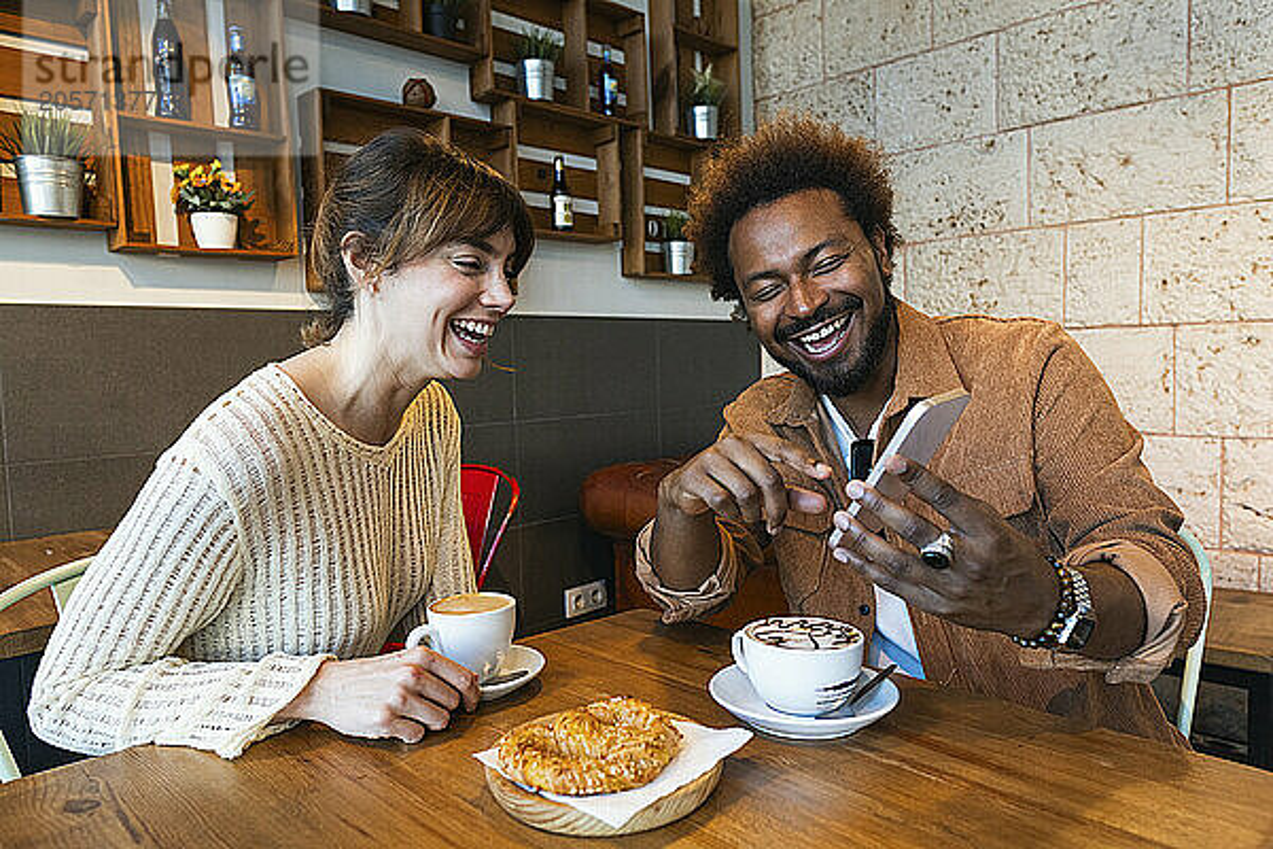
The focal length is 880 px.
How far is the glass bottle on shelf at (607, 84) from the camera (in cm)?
346.7
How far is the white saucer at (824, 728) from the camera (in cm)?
92.4
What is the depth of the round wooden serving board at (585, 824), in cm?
73.4
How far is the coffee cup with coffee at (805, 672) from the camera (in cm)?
90.3
